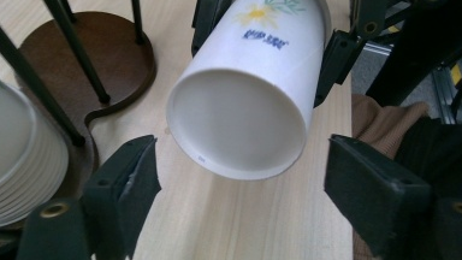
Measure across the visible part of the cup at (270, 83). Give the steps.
True size: about 4.7 cm
Edge pixels: (189, 66), (315, 93)
Size in the image = sqrt((315 - 189)^2 + (93 - 66)^2) = 129 px
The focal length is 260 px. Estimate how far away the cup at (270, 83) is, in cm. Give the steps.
Distance = focal length * true size / size in the image = 260 * 4.7 / 129 = 9.5 cm
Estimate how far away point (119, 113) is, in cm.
20.6
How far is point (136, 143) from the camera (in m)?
0.093
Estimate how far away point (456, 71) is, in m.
1.311
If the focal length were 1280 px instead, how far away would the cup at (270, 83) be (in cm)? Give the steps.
Distance = focal length * true size / size in the image = 1280 * 4.7 / 129 = 46.6 cm
